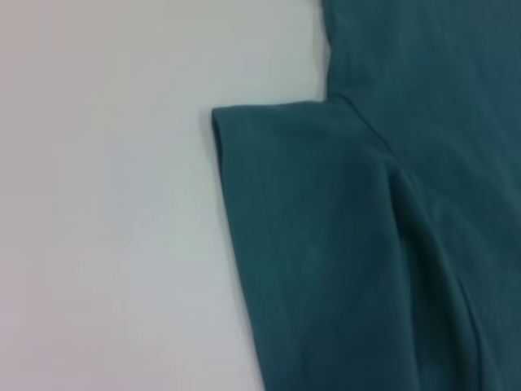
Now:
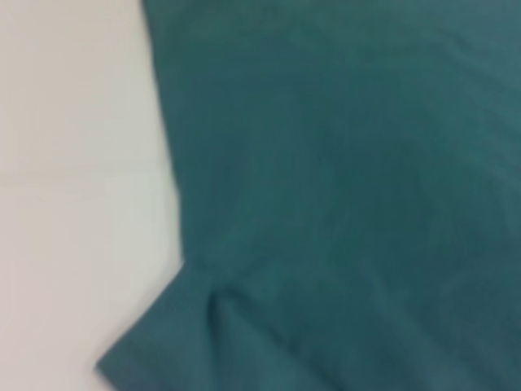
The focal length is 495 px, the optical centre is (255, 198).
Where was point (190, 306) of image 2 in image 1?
[328, 137]
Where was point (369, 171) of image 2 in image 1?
[505, 78]
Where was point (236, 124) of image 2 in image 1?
out of view
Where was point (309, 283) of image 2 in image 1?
[444, 154]
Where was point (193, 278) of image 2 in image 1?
[332, 114]
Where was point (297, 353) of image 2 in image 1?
[428, 208]
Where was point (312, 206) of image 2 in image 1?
[450, 89]
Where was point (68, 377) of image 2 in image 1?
[209, 160]
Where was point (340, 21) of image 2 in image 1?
out of view
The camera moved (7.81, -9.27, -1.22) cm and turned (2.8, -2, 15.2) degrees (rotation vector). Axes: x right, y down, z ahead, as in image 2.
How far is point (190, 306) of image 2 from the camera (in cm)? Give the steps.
Match in image 1: (328, 137)
Lens distortion: small
Corrected for the turn = (328, 137) rotated by (-2.8, 2, -15.2) degrees = (330, 142)
Shift in y = 142 - 306 = -164 px
Pixels from centre = 142 - 198 = -56 px
Depth = (focal length * move down - pixels from centre * move ahead) / shift = (495 * (-9.27) - (-56) * (-1.22)) / (-164) = (-4588.65 - 68.32) / (-164) = -4656.97 / (-164) = 28.4 cm
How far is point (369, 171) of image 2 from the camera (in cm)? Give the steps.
Match in image 1: (505, 78)
Lens distortion: small
Corrected for the turn = (505, 78) rotated by (-2.8, 2, -15.2) degrees = (486, 38)
Shift in y = 38 - 171 = -133 px
Pixels from centre = 38 - 198 = -160 px
Depth = (focal length * move down - pixels from centre * move ahead) / shift = (495 * (-9.27) - (-160) * (-1.22)) / (-133) = (-4588.65 - 195.2) / (-133) = -4783.85 / (-133) = 36.0 cm
